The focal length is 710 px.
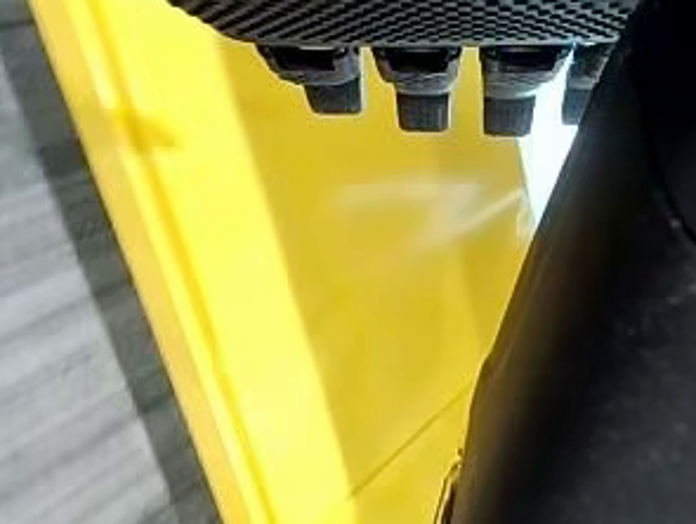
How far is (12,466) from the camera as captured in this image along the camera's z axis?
0.681 m

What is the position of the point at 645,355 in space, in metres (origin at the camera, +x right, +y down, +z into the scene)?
(0.025, 0.008, 0.059)

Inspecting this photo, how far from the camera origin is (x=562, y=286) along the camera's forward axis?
0.206 ft

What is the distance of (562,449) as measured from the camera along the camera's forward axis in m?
0.067

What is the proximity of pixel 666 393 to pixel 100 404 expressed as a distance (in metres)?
0.719

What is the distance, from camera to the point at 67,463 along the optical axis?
28.07 inches

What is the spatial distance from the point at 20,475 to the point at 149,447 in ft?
0.385

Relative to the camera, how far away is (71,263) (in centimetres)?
68.5

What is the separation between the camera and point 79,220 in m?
0.682

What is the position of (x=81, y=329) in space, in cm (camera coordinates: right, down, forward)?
(-23.6, 5.7, 70.2)

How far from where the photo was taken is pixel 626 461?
65 millimetres

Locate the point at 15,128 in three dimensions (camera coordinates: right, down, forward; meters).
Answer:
(-0.272, -0.113, 0.632)

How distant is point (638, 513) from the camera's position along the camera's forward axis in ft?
0.220

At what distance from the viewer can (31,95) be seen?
2.080ft

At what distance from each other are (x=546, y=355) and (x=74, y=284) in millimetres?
676

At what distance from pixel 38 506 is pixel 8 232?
242 millimetres
